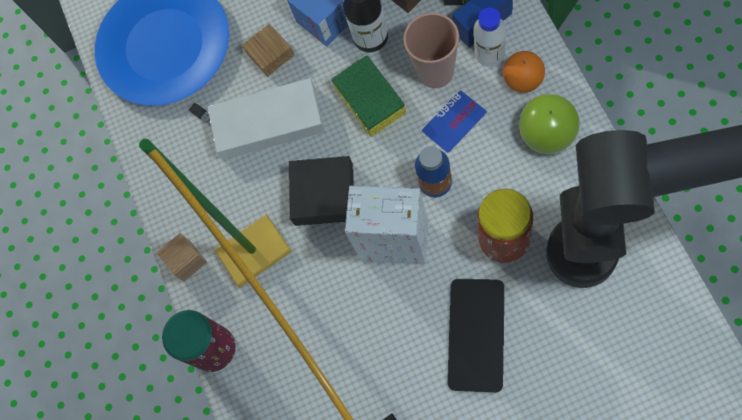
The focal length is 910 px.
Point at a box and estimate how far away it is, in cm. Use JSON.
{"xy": [319, 190], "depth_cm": 129.4}
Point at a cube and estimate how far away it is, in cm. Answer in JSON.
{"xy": [181, 257], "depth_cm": 128.4}
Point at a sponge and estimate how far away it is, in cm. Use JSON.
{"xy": [369, 95], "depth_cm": 133.1}
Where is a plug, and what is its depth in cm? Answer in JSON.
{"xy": [199, 112], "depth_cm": 138.8}
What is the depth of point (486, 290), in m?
1.25
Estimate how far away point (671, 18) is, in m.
2.35
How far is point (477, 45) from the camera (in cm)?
131.2
